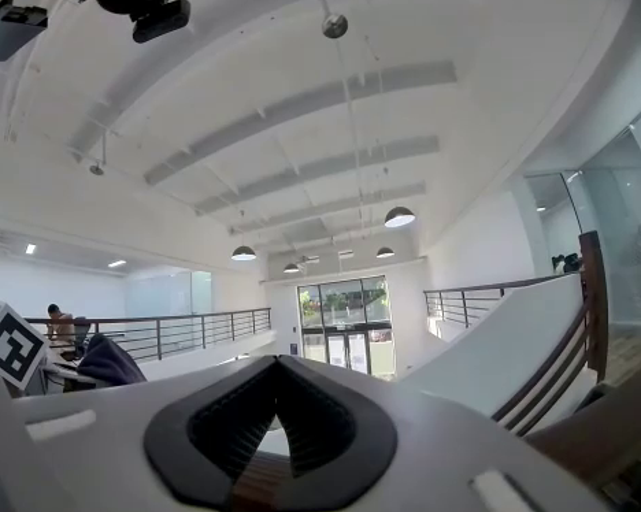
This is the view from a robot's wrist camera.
Please tell me the depth of point (228, 266) as seen from the camera. Measure in m.
Answer:
The camera is 4.84 m from point (228, 266).
From the camera, how far is point (411, 159), in m?
Answer:
Roughly 3.35 m from the viewpoint.
depth of point (177, 227)
Measure in m.
Answer:
Its depth is about 3.44 m.
